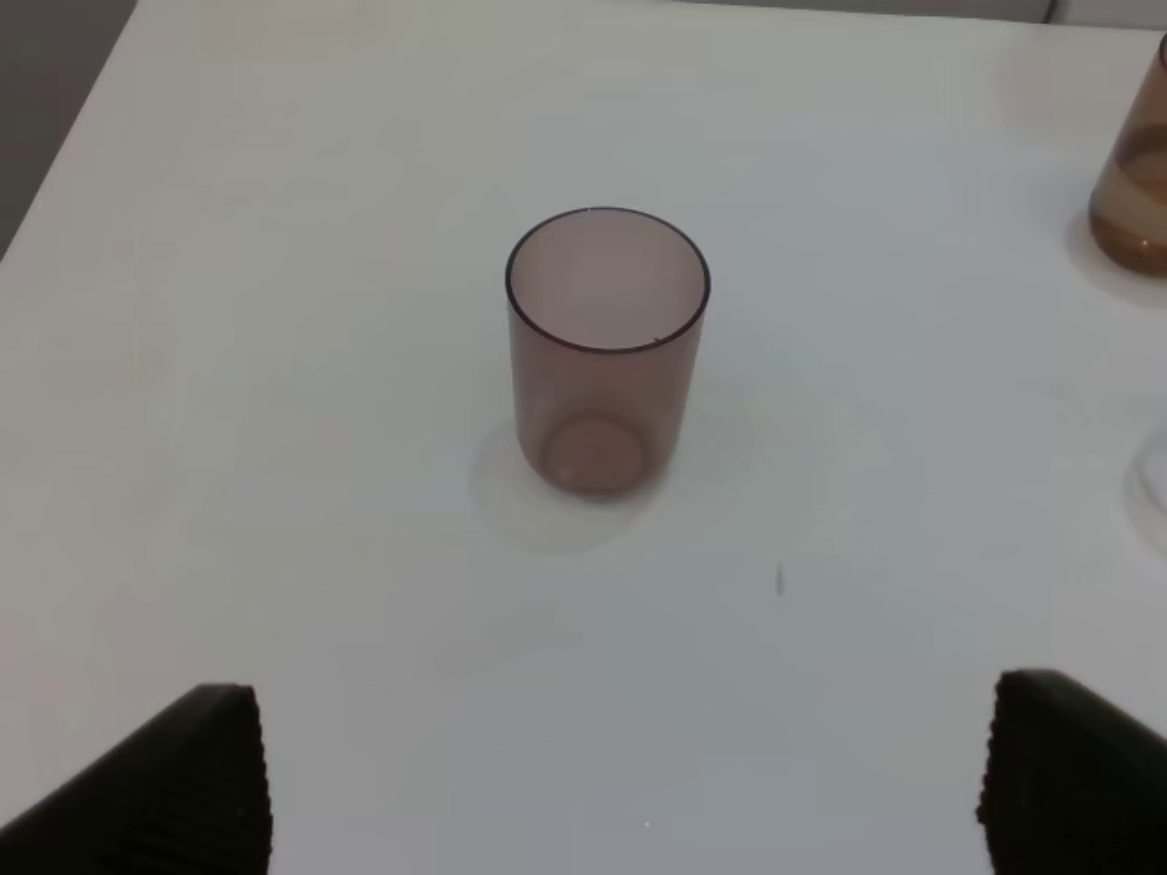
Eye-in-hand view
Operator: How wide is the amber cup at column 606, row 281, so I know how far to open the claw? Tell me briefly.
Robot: Maybe 6.0 centimetres.
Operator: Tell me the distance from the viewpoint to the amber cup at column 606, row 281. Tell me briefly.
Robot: Depth: 38.8 centimetres.
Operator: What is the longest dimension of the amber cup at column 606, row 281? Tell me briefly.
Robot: 10.3 centimetres, roughly.
